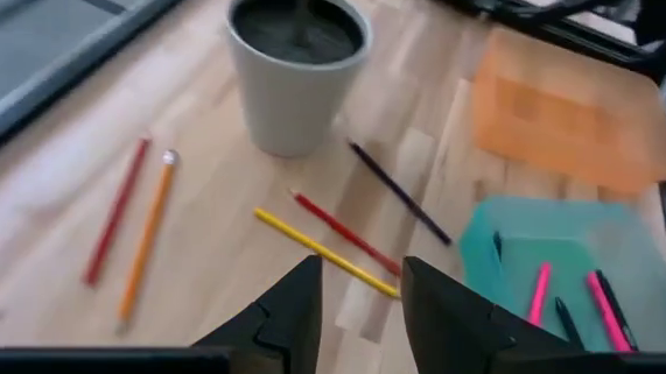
Question: To get the orange pencil at column 169, row 157 more centred, should the arm rotate the camera a bit left?
Answer: yes

Question: Poking the orange pencil at column 169, row 157 so it moves toward the image's vertical centre line: left or right side?
Answer: left

